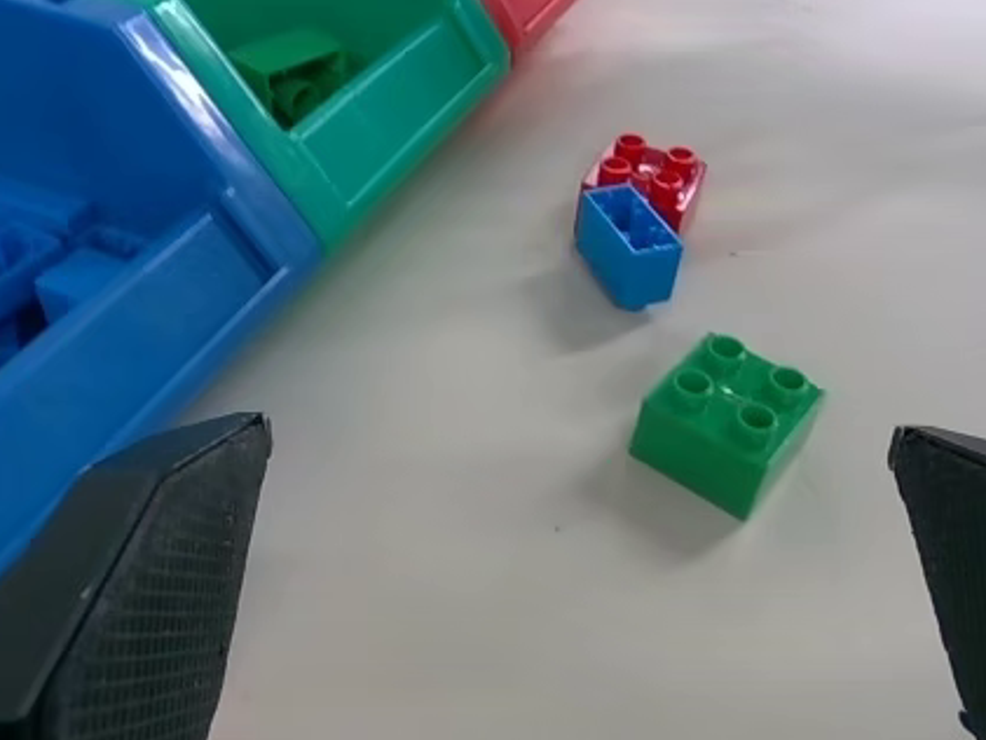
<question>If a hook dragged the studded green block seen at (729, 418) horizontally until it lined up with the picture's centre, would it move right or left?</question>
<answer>Left</answer>
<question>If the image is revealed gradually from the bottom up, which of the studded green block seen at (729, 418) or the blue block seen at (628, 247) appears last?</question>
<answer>The blue block</answer>
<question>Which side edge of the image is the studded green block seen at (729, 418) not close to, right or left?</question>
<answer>Left</answer>
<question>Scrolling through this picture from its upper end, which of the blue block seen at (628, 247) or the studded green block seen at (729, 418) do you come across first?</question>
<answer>The blue block</answer>
